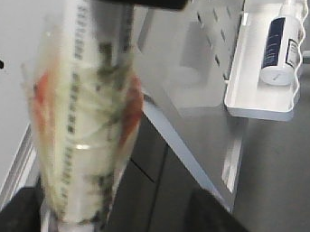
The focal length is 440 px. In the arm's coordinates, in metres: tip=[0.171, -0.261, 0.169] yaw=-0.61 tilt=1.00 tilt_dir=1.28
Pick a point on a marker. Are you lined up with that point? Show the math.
Marker: at (84, 165)
Going straight down, the gripper lands at: (111, 219)
Error right in the picture ≈ 0.003 m
Error up in the picture ≈ 0.006 m
Picture right, in the arm's axes = (cos(yaw), sin(yaw)) = (cos(-0.61), sin(-0.61)) = (0.820, -0.573)
Picture up, in the arm's axes = (-sin(yaw), cos(yaw)) = (0.573, 0.820)
Move = error right * picture right + error up * picture up = 0.003 * (0.820, -0.573) + 0.006 * (0.573, 0.820) = (0.006, 0.003) m
Target = tip + move = (0.171, -0.261) + (0.006, 0.003) = (0.177, -0.258) m
Length of the move = sqrt(0.006^2 + 0.003^2) = 0.007 m
Lined up (within 0.02 m)? 0.007 < 0.02, so yes
